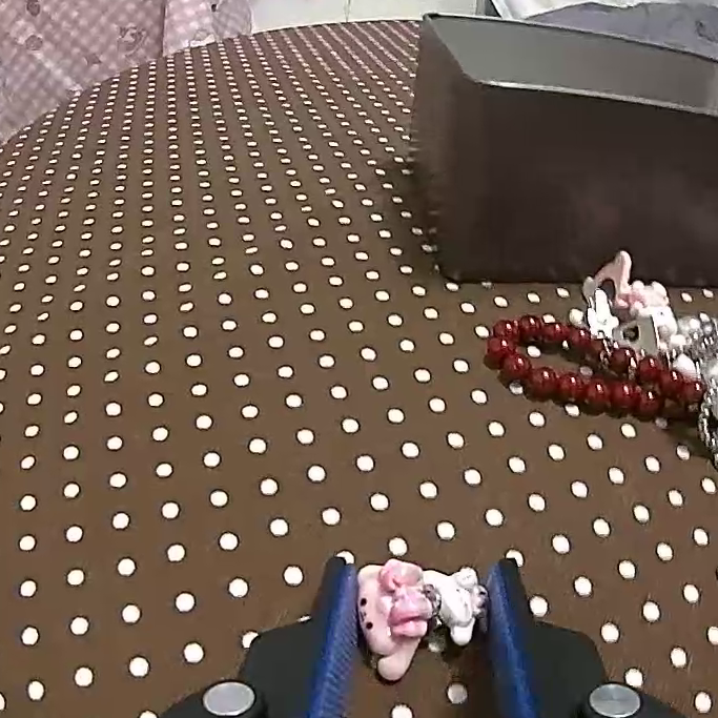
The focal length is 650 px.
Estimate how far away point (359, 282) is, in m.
0.20
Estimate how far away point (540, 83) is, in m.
0.24
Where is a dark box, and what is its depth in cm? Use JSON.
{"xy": [561, 150], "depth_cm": 17.5}
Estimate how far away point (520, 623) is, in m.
0.09
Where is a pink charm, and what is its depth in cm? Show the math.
Location: (397, 611)
Edge pixels: (383, 566), (408, 667)
Apparent size = √((408 - 383)² + (667 - 566)²) = 104 px
Actual size ≈ 2.0 cm
Distance = focal length · actual size / apparent size = 650 · 2.0 / 104 = 12.5 cm
